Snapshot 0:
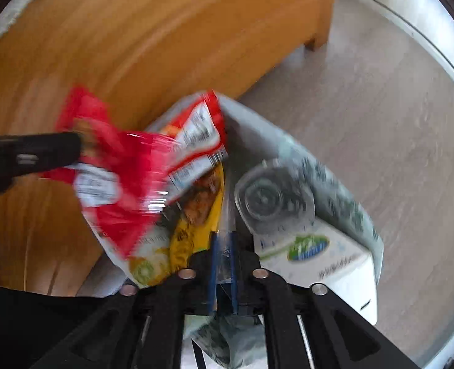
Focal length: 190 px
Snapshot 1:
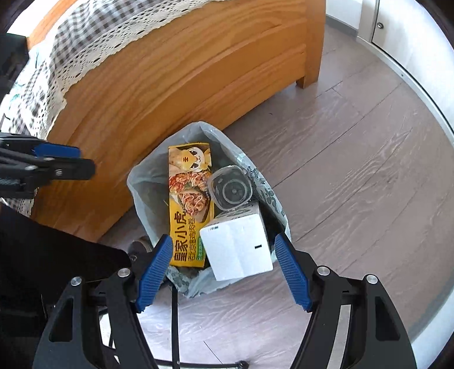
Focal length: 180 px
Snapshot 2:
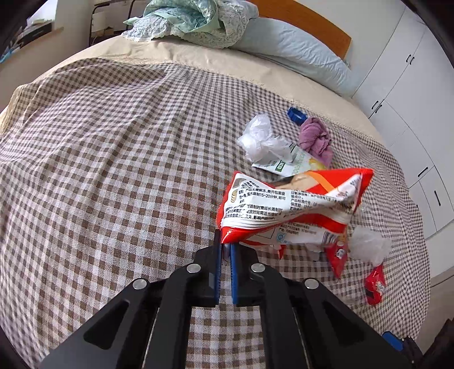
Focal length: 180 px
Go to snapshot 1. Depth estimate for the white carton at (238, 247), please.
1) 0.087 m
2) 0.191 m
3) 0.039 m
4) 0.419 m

2

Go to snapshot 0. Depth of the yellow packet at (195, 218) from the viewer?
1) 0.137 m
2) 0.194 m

2

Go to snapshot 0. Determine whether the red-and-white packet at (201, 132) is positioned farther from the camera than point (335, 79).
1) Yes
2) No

2

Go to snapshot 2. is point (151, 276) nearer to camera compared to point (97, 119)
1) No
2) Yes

2

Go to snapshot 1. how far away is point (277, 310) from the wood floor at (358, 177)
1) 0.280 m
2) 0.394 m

2

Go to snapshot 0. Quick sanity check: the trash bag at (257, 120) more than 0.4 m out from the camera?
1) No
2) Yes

1

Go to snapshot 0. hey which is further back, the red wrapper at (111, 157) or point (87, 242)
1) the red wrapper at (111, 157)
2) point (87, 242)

2

